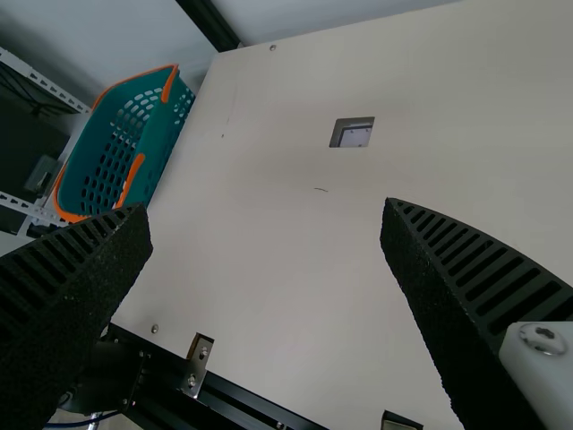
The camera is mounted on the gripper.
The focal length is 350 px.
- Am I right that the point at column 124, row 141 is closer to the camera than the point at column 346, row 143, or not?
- no
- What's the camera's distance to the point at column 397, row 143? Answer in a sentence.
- Seen from the camera, the point at column 397, row 143 lies at a depth of 47.3 centimetres.
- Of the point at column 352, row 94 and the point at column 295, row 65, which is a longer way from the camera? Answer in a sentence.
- Measured from the camera, the farther of the point at column 352, row 94 and the point at column 295, row 65 is the point at column 295, row 65.
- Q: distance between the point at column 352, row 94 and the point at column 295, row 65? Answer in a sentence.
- The direct distance between the point at column 352, row 94 and the point at column 295, row 65 works out to 15.4 centimetres.
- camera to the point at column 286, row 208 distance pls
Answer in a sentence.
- Looking through the camera, the point at column 286, row 208 is about 52.7 centimetres away.
